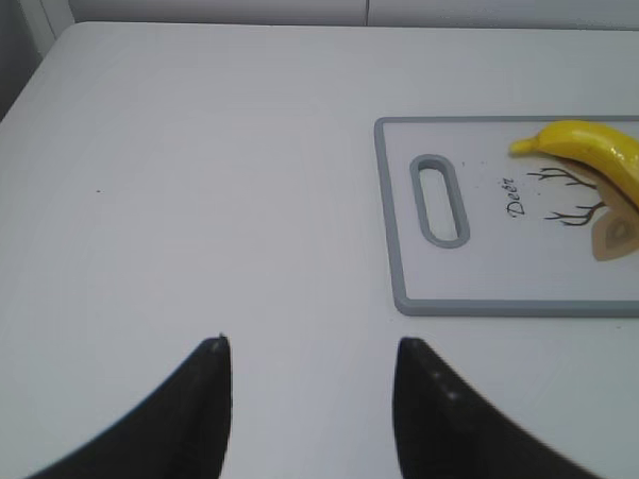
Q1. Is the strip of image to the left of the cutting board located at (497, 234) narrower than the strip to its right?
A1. No

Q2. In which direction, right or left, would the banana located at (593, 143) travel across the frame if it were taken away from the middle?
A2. Right

